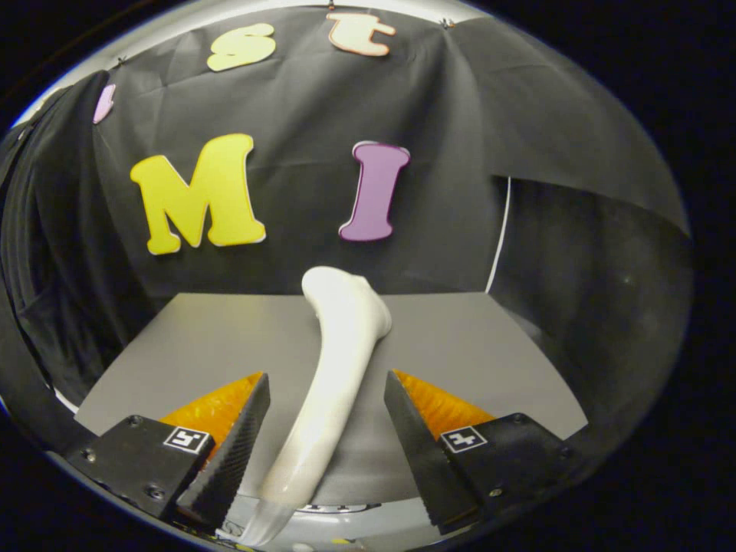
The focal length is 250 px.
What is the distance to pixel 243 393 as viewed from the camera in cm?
10.5

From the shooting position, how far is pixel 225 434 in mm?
66

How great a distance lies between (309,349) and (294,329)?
4.3cm

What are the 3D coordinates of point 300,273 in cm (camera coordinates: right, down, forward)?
(-17.9, -0.9, 64.7)

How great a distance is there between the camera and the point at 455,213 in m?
0.599

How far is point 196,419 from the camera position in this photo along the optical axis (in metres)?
0.070

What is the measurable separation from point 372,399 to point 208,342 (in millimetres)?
190

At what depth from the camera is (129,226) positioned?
428 millimetres

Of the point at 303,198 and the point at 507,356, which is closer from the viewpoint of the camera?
the point at 507,356

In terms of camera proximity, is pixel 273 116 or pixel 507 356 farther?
pixel 273 116

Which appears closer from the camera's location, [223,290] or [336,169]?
[336,169]

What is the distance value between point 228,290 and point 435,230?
598 mm

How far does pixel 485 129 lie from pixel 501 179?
0.508ft

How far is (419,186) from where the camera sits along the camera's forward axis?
1.968ft

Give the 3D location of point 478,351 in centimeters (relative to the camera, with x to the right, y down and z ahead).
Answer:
(12.2, 9.1, 23.6)

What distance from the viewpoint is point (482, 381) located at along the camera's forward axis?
0.193 m

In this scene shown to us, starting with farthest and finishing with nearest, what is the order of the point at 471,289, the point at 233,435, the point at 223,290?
the point at 471,289 > the point at 223,290 > the point at 233,435

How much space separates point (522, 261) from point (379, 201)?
41.0 centimetres

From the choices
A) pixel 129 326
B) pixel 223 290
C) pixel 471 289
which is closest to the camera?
pixel 129 326

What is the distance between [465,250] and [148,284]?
36.80 inches

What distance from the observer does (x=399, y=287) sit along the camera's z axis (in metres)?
0.742

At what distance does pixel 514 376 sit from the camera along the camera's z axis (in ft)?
0.638

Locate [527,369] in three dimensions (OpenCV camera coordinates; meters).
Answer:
(0.174, 0.109, 0.199)
